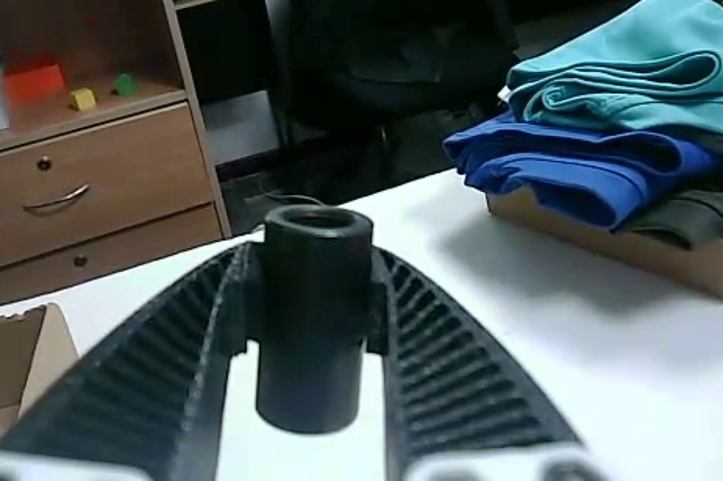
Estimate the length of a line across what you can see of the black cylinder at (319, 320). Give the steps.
Physical size ≈ 1.9 cm
Endpoints: (263, 318), (367, 322)
Size in pixels = √((367 − 263)² + (322 − 318)²) = 104 px
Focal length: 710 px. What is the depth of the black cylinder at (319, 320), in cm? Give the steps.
Depth = focal length × physical size / size in pixels = 710 × 1.9 / 104 = 13.0 cm
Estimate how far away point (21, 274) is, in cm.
98.0
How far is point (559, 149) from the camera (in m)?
0.338
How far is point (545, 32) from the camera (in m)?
1.707
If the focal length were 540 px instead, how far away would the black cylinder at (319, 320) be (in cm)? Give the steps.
Depth = focal length × physical size / size in pixels = 540 × 1.9 / 104 = 9.9 cm
